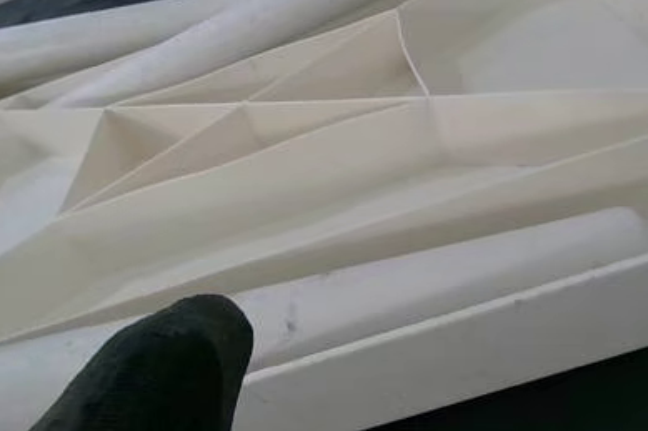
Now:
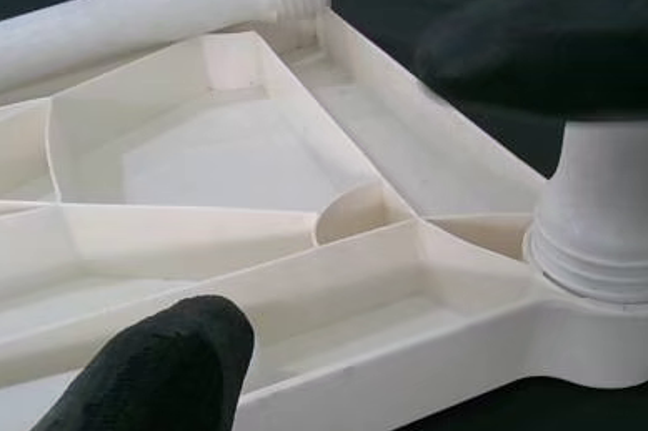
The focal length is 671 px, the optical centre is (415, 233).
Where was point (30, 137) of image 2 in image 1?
[386, 44]
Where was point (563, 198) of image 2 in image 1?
out of view
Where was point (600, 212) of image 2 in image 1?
out of view
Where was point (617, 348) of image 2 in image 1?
out of view
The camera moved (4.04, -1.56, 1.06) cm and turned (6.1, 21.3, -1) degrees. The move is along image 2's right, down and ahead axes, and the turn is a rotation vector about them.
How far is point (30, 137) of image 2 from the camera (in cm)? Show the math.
Same point in image 1: (386, 44)
Lens distortion: small
With the camera's turn undone = (386, 44) rotated by (-6.1, -21.3, 1) degrees = (127, 104)
Parallax in x = 127 - 30 = 97 px
Pixels from centre = 127 - 415 = -288 px
Depth = (focal length × move right - pixels from centre × move ahead) / parallax = (671 × 4.04 - (-288) × 1.06) / 97 = (2710.84 - (-305.28)) / 97 = 3016.12 / 97 = 31.1 cm
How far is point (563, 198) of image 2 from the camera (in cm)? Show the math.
Same point in image 1: out of view, so can't triangulate
Depth ≈ 19.8 cm
